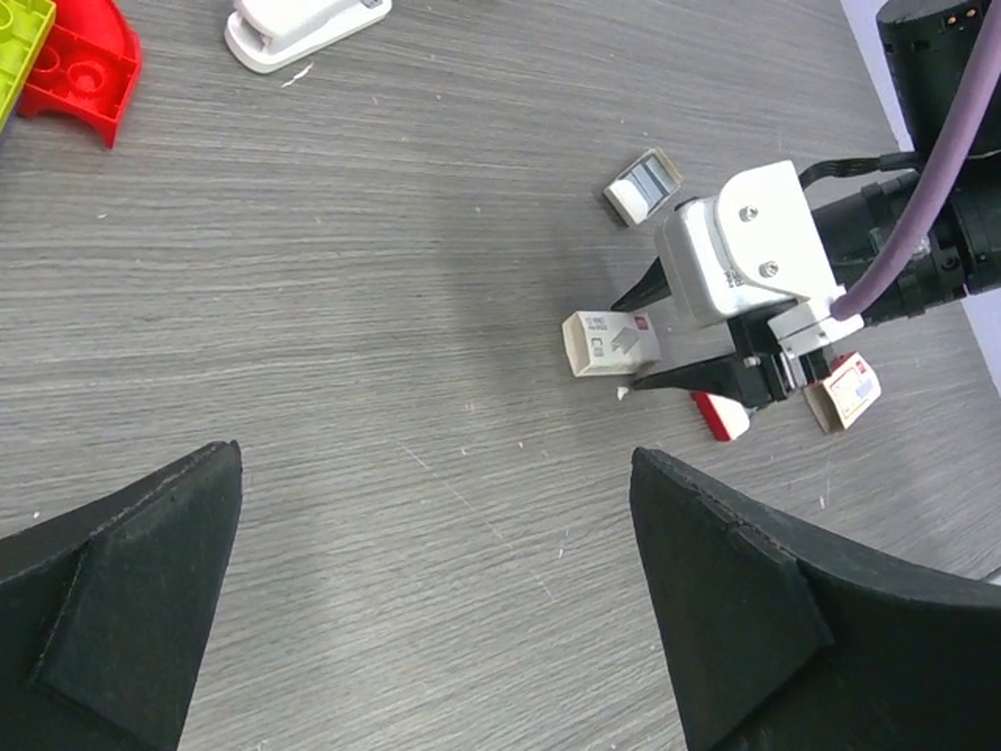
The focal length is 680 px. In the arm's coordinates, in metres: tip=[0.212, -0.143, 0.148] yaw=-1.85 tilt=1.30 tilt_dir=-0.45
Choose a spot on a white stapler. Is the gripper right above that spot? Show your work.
White stapler: pixel (263, 38)
Going straight down, the gripper lands at: (257, 540)
Error right in the picture ~ -0.027 m
Error up in the picture ~ 0.223 m
Picture right, in the arm's axes = (cos(yaw), sin(yaw)) = (cos(-1.85), sin(-1.85)) = (-0.276, -0.961)
Picture up, in the arm's axes = (-sin(yaw), cos(yaw)) = (0.961, -0.276)
Move = error right * picture right + error up * picture up = -0.027 * (-0.276, -0.961) + 0.223 * (0.961, -0.276) = (0.222, -0.036) m
New position = tip + move = (0.212, -0.143) + (0.222, -0.036) = (0.434, -0.179) m
Distance to move = sqrt(0.222**2 + (-0.036)**2) = 0.225 m
Lined up (within 0.02 m)? 0.225 >= 0.02, so no
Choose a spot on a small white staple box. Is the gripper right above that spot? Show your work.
Small white staple box: pixel (613, 348)
Going straight down, the gripper lands at: (257, 540)
Error right in the picture ~ 0.175 m
Error up in the picture ~ 0.112 m
Picture right, in the arm's axes = (cos(yaw), sin(yaw)) = (cos(-1.85), sin(-1.85)) = (-0.276, -0.961)
Picture up, in the arm's axes = (-sin(yaw), cos(yaw)) = (0.961, -0.276)
Move = error right * picture right + error up * picture up = 0.175 * (-0.276, -0.961) + 0.112 * (0.961, -0.276) = (0.059, -0.199) m
New position = tip + move = (0.212, -0.143) + (0.059, -0.199) = (0.271, -0.342) m
Distance to move = sqrt(0.059**2 + (-0.199)**2) = 0.208 m
Lined up (within 0.02 m)? 0.208 >= 0.02, so no
